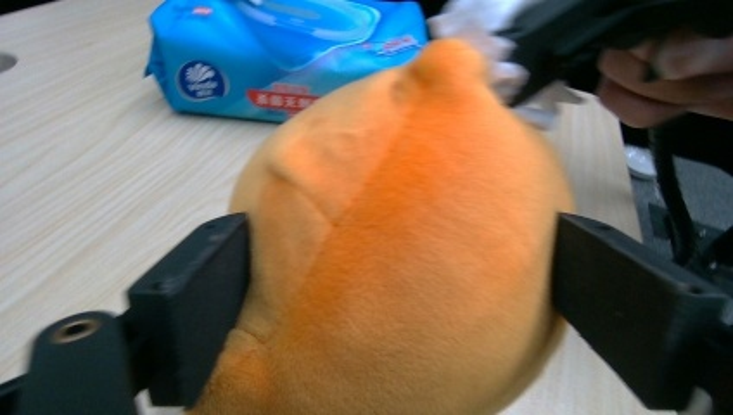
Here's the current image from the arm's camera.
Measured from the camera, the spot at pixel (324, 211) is 7.9 cm away.
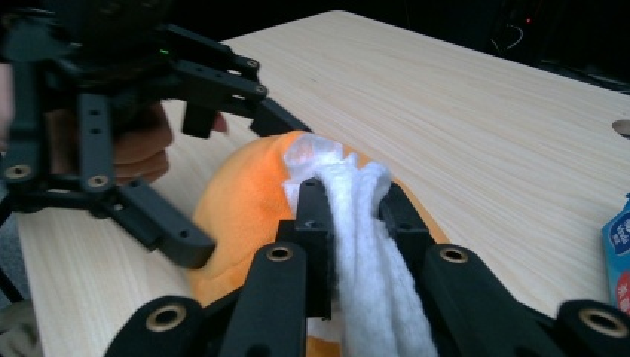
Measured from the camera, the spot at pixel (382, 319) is 6.7 cm away.
